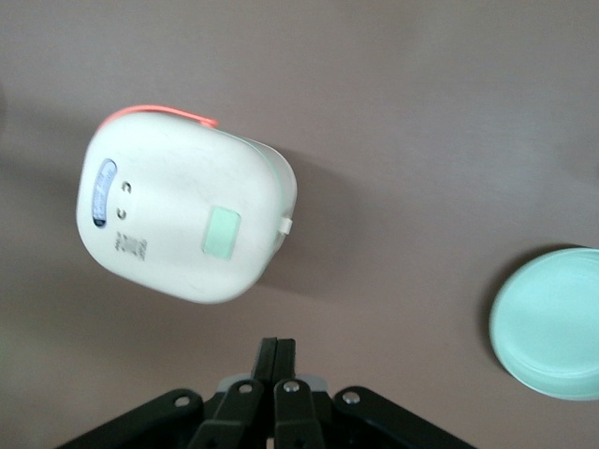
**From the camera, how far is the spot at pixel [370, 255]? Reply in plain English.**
The spot at pixel [370, 255] is at a depth of 49 cm.

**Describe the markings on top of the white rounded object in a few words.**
A blue oval, small dark symbols and a pale green rectangle

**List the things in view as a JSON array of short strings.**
["white rounded container with a coral handle", "mint green round dish or lid", "black gripper", "grey-brown surface"]

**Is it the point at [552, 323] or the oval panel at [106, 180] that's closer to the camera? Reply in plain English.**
Out of the point at [552, 323] and the oval panel at [106, 180], closest to the camera is the oval panel.

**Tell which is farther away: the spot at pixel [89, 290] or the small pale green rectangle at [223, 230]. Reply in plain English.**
Of the spot at pixel [89, 290] and the small pale green rectangle at [223, 230], the one farther from the camera is the spot at pixel [89, 290].

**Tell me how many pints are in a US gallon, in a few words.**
Eight pints

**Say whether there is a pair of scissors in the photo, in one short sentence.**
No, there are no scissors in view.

